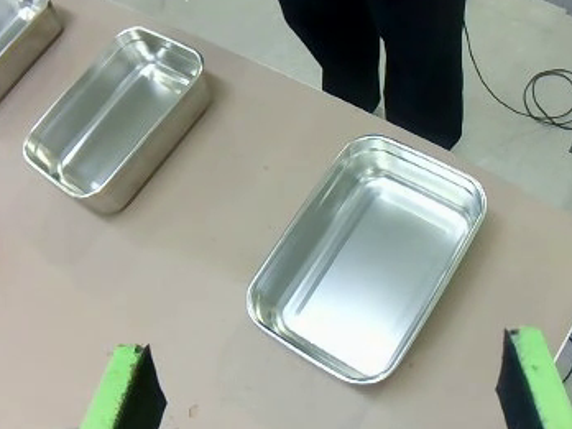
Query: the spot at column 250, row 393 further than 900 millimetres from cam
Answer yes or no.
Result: No
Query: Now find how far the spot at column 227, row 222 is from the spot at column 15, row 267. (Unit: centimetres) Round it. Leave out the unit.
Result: 23
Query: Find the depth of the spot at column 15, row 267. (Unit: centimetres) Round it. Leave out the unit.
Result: 57
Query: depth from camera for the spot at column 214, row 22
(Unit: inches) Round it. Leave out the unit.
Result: 76
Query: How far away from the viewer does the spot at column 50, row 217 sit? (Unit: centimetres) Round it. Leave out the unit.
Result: 58
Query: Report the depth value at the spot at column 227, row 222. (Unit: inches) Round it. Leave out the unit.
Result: 21
